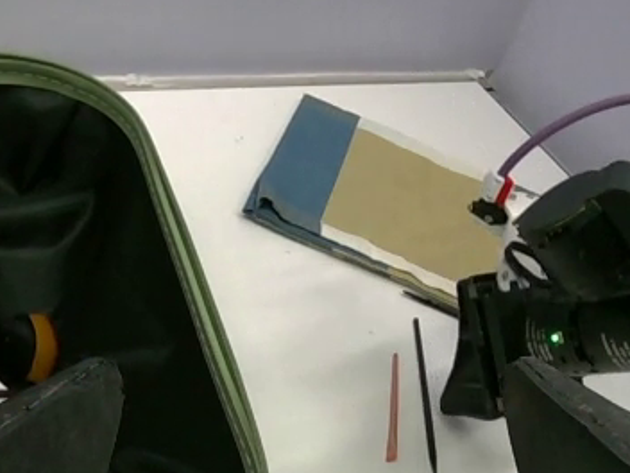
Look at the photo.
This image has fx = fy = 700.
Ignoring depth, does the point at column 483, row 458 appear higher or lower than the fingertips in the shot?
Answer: lower
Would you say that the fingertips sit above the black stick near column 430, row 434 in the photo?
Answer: yes
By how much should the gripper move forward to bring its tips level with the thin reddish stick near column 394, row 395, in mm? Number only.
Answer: 205
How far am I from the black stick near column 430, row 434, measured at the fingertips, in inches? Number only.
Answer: 16.4
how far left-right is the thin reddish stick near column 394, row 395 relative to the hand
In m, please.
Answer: right 0.052
